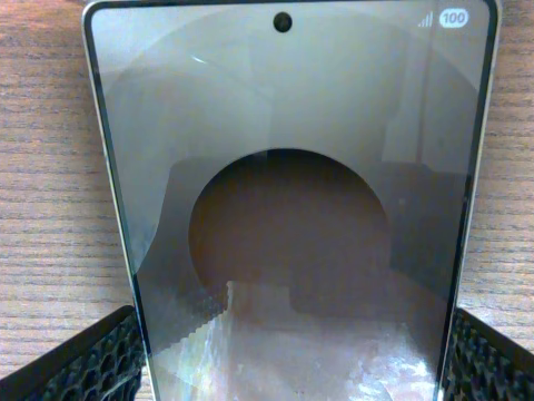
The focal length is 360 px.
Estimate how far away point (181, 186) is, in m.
0.084
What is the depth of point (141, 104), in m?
0.079
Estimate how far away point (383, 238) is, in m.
0.088
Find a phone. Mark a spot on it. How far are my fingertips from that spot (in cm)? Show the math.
Where the fingertips would meet: pixel (291, 329), depth ≈ 9.5 cm
Phone: pixel (290, 111), depth ≈ 7.9 cm
Forward = object depth − fingertip depth = 7.9 − 9.5 = -1.6 cm
Right of the fingertips ≈ 0.0 cm
Down from the fingertips ≈ -5.3 cm
Total distance = √(forward² + right² + down²) = √((-1.6)² + 0.0² + (-5.3)²) = 5.5 cm
